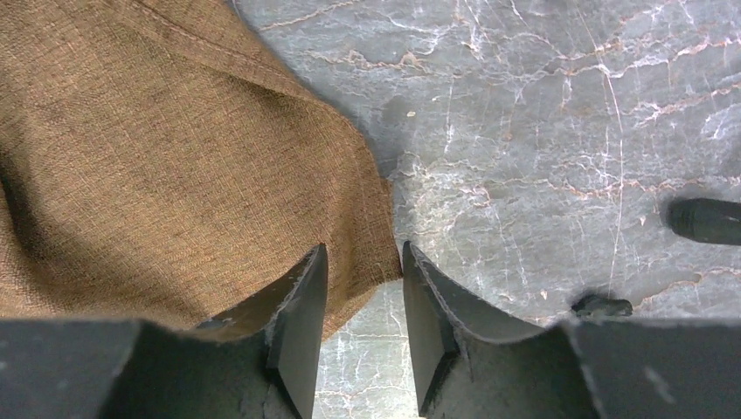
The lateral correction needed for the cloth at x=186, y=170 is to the left.
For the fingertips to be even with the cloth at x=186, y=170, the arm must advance 35 millimeters.
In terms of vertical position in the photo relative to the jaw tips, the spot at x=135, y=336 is further down.
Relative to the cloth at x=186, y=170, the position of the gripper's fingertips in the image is lower.
